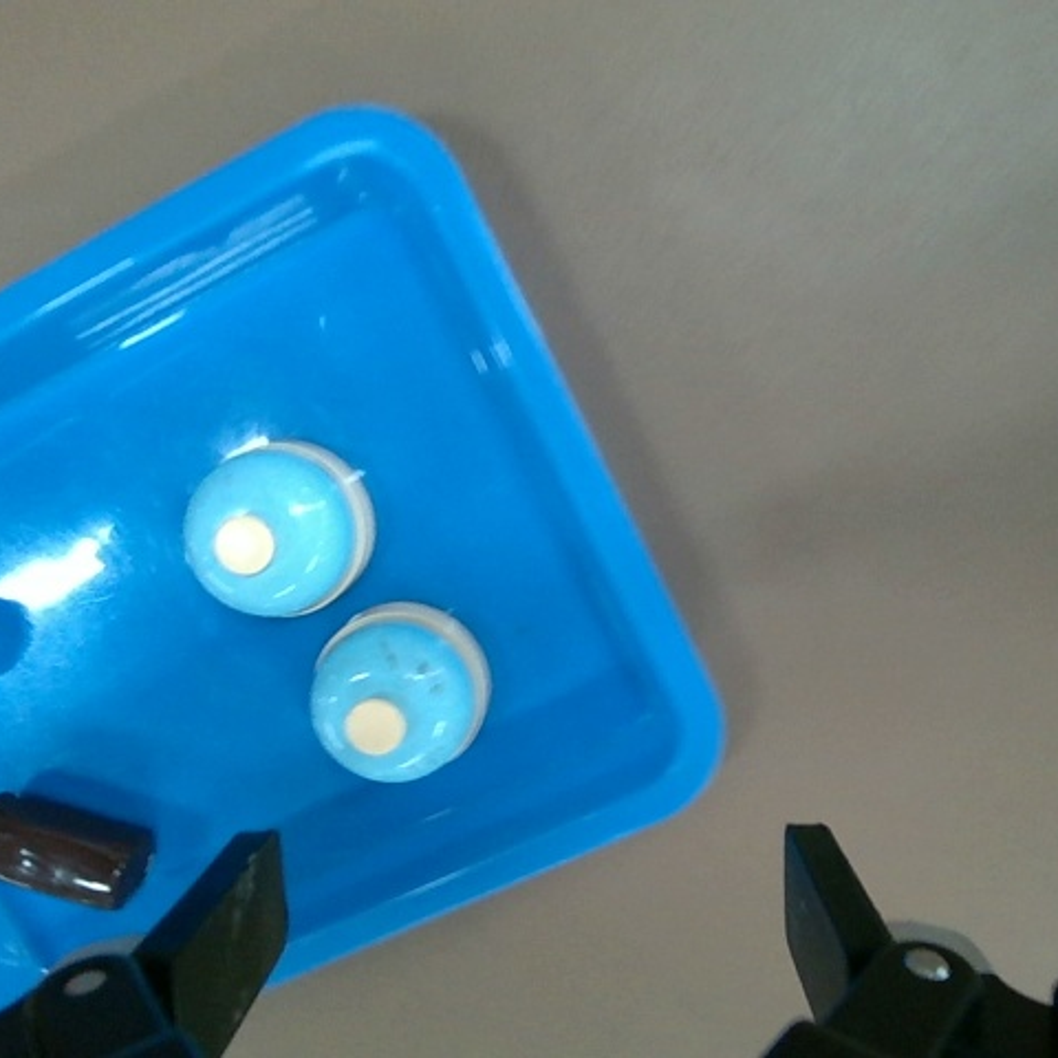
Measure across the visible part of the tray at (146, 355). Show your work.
True size ~ 26.2 cm
Edge pixels: (32, 275), (361, 946)
Size in pixels = sqrt((361 - 32)**2 + (946 - 275)**2) = 747 px
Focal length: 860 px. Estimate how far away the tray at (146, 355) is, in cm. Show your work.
Depth = focal length * true size / size in pixels = 860 * 26.2 / 747 = 30.2 cm
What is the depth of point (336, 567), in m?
0.297
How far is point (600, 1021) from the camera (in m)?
0.356
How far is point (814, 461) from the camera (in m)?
0.311
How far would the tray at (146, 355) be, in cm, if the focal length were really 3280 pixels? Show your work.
Depth = focal length * true size / size in pixels = 3280 * 26.2 / 747 = 115.0 cm
